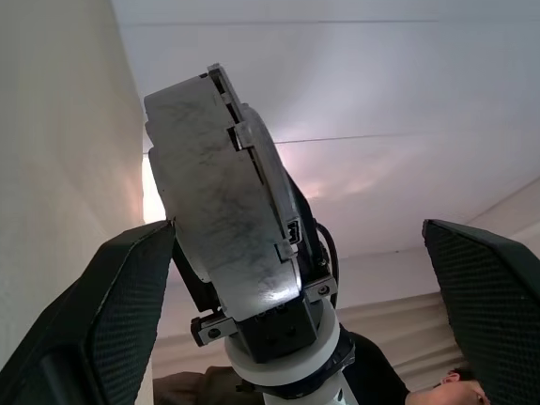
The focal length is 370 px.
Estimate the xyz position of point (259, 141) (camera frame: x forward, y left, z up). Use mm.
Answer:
(113, 3, 19)

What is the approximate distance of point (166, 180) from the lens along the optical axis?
11.1 cm

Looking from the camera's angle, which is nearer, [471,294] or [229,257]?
[471,294]

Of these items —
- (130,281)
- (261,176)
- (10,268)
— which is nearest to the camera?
(130,281)

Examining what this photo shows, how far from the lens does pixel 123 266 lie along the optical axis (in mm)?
71

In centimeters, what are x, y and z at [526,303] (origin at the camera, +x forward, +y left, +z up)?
(6.7, -4.6, -1.8)

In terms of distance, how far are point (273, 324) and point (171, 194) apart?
0.256 ft

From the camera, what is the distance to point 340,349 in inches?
7.59

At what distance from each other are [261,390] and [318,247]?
9.5cm

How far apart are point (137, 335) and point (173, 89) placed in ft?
0.26

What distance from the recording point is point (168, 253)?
0.10 metres

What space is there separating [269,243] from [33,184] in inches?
7.93

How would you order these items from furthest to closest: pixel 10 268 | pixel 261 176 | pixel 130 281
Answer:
pixel 10 268 > pixel 261 176 > pixel 130 281

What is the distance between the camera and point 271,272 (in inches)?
4.74

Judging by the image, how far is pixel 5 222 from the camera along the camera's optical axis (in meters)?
0.20

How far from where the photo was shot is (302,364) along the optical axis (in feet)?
0.57

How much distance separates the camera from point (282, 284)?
0.12 meters

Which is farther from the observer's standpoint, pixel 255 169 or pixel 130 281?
pixel 255 169

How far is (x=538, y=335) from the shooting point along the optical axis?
6.5 centimetres

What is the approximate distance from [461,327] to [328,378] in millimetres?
116

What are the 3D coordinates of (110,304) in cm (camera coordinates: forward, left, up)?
(6.5, 2.9, -1.8)

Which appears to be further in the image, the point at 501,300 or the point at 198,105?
the point at 198,105

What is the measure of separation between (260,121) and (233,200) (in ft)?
0.09
